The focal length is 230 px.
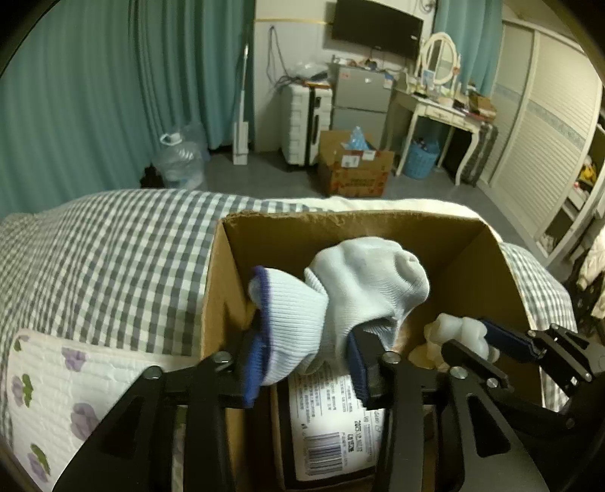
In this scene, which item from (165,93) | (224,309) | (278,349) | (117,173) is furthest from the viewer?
(165,93)

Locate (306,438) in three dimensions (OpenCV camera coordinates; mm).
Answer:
(4, 111, 109)

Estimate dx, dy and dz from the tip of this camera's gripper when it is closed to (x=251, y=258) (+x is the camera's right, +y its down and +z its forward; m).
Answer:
(-0.032, -0.032, 0.025)

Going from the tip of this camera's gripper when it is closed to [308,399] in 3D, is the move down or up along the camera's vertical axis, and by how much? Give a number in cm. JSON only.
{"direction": "down", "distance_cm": 5.4}

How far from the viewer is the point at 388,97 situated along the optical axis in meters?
1.26

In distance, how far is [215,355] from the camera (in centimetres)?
7.9

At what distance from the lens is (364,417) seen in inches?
4.64

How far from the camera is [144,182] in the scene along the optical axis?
1.39 metres

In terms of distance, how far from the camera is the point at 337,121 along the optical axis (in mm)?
1364

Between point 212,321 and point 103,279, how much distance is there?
209 mm

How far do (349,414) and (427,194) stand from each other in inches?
73.78

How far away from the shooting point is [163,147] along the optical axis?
1077 millimetres

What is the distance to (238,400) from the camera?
63 mm

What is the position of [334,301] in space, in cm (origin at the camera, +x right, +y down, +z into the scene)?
(1.7, 2.3, 11.2)

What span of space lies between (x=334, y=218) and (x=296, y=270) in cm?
5.4

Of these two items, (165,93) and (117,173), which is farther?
(165,93)

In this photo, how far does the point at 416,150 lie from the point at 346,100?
70.2 cm

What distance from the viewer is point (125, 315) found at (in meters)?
0.18

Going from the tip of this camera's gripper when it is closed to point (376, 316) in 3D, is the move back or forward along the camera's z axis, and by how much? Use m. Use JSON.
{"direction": "back", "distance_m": 0.023}

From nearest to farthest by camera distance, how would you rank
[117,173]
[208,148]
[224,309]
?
[224,309] < [117,173] < [208,148]

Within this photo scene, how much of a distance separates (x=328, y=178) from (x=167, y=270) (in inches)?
50.69

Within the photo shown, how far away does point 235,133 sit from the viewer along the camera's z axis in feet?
5.22

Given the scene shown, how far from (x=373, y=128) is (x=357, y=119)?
5.86 inches

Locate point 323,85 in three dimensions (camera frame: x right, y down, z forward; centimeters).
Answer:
(14.7, -104.5, 116.6)

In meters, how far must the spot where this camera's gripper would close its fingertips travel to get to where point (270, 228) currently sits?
0.05

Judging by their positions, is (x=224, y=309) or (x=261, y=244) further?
(x=261, y=244)

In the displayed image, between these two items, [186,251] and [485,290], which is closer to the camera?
[485,290]
